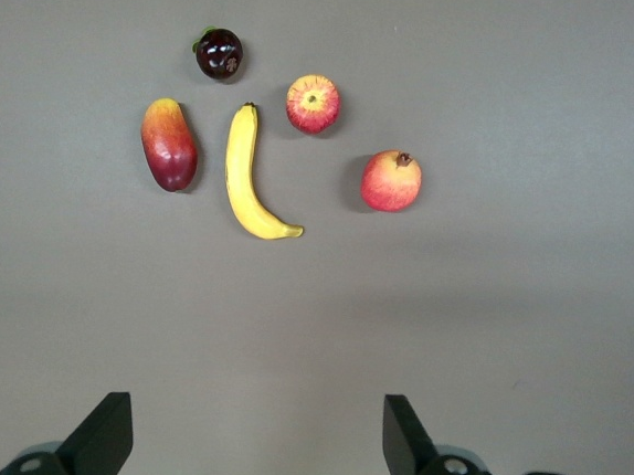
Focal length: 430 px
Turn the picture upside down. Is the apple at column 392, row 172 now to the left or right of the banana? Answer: left
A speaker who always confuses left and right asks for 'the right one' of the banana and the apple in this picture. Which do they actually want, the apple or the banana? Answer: the banana
